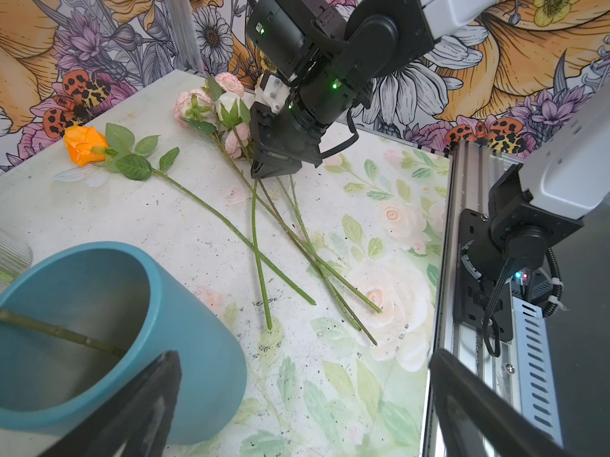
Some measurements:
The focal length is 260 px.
Which side of the gripper, left or right, faces toward the fuzzy pale green stem located at x=159, y=173 in the camera image?
Left

Does dragging the fuzzy pale green stem located at x=159, y=173 rightward take it away from the middle of the image?
No

Lowering the maximum range of a depth filter until one of the fuzzy pale green stem located at x=159, y=173 or the blue vase located at x=39, y=381 is dropped, which goes first?
The fuzzy pale green stem

With two side-by-side cameras at this spot, which would have the smaller pixel offset between views: the blue vase located at x=39, y=381 or the fuzzy pale green stem located at x=159, y=173?
The fuzzy pale green stem

